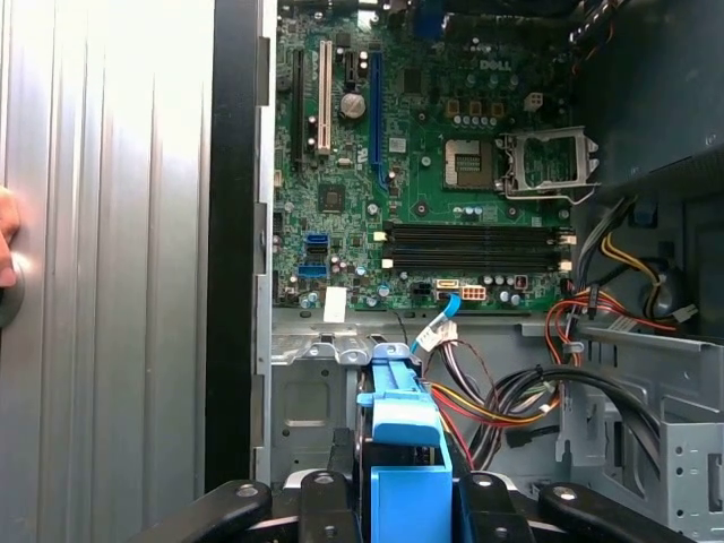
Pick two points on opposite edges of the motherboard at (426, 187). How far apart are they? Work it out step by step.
Real span ≈ 21.6 cm
Opposite edges: (424, 307), (429, 39)
Span in the image = √((429 - 424)² + (307 - 39)²) = 268 px
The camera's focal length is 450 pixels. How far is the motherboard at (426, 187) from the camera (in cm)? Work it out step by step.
Depth = focal length × real span / span in the image = 450 × 21.6 / 268 = 36.3 cm
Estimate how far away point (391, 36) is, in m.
0.36
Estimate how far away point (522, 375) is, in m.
0.33
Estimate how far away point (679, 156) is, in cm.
26.2
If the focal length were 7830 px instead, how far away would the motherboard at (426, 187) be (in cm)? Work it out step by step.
Depth = focal length × real span / span in the image = 7830 × 21.6 / 268 = 631.1 cm
